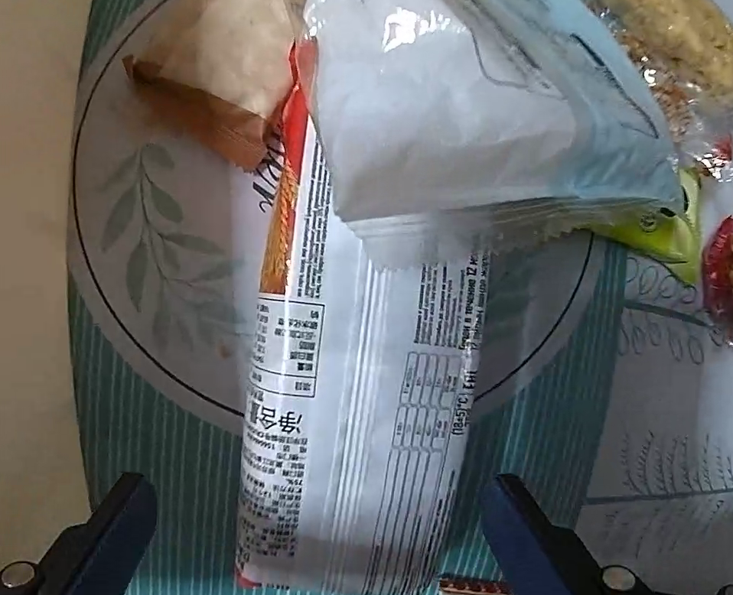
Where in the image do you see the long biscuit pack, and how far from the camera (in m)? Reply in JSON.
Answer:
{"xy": [355, 417], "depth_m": 0.116}

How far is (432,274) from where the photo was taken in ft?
0.392

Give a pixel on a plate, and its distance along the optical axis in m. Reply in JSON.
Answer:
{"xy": [132, 266], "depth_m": 0.150}

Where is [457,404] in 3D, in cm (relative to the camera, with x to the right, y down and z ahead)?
(2.5, 2.8, 12.3)

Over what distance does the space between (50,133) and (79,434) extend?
110 mm

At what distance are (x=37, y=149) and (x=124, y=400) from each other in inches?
3.66

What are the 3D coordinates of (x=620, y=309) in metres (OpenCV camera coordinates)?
(0.105, 0.002, 0.174)

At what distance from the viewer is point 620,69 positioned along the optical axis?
12.4 centimetres

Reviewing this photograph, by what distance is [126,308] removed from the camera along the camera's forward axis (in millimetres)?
149

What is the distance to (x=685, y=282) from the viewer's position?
17.8 cm

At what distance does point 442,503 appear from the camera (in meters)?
0.121

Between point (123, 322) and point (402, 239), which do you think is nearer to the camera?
point (402, 239)

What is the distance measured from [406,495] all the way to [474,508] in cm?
6.2

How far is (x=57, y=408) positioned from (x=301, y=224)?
103 millimetres

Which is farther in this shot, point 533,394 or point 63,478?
point 533,394

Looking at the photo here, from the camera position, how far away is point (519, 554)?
0.087 meters

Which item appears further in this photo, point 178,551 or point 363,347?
point 178,551

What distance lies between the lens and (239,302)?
154mm

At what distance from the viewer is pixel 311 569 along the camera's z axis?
115 millimetres
